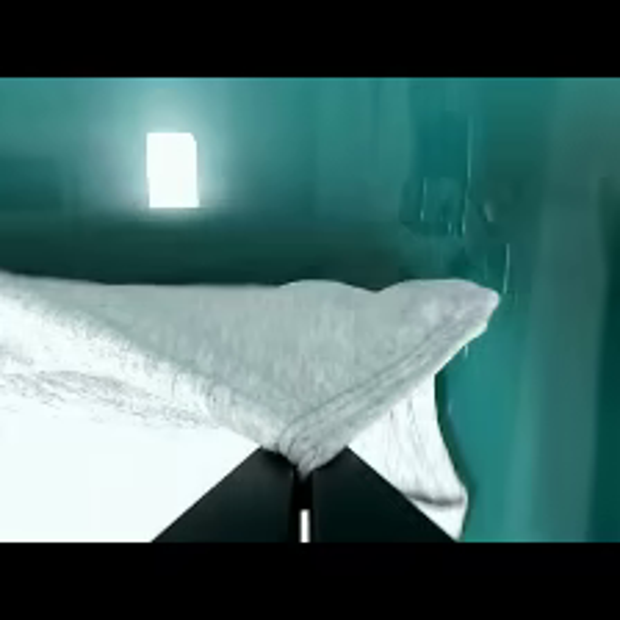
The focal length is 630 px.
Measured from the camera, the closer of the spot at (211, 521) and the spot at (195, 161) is the spot at (211, 521).
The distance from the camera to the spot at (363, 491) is 124 mm.
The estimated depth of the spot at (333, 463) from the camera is 138 mm.
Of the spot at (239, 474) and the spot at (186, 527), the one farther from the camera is the spot at (239, 474).
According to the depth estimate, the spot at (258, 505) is 117 mm from the camera.
